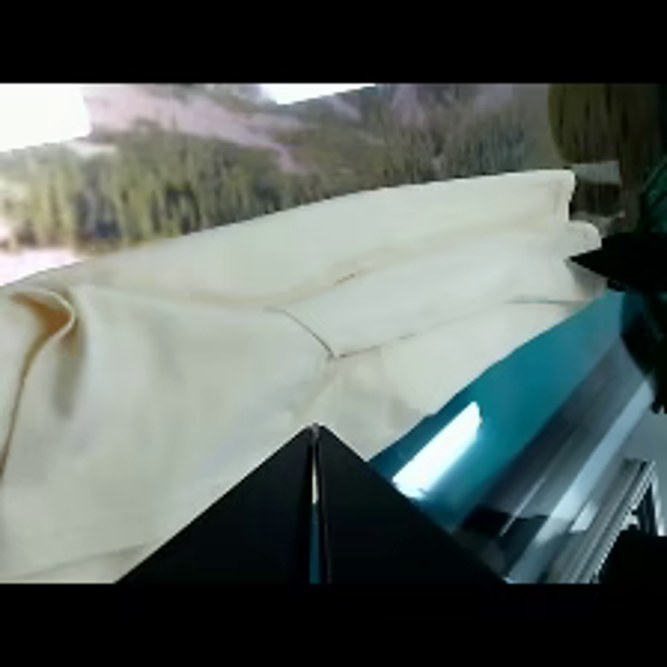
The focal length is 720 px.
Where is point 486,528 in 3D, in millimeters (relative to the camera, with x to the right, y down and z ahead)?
(163, 171, 665)

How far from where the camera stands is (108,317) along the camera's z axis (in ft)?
1.103

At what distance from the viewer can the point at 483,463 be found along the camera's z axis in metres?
0.667

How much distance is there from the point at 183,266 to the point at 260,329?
5.5 cm

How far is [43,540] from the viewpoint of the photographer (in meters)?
0.323

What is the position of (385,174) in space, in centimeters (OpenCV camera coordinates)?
(5.7, -13.2, 55.1)

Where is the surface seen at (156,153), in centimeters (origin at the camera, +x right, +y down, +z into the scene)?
(-8.5, -10.5, 39.1)

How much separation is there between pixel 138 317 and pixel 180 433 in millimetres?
64

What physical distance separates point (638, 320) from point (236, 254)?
0.755 metres

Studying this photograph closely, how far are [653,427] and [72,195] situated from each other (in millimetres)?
915

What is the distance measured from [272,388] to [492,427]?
0.342m

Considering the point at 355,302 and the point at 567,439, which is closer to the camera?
the point at 355,302

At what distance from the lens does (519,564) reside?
2.198 feet

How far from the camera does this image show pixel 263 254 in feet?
1.324

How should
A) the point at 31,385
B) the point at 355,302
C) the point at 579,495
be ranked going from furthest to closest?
1. the point at 579,495
2. the point at 355,302
3. the point at 31,385

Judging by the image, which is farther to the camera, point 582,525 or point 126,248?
point 582,525

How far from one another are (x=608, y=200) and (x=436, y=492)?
1.603 feet

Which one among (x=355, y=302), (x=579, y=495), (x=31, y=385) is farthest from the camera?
(x=579, y=495)

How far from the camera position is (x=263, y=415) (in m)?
0.405

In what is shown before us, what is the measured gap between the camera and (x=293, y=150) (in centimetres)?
47.4

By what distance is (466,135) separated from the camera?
0.639 meters

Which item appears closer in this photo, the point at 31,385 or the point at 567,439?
the point at 31,385

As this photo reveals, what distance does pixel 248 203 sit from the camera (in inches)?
17.46
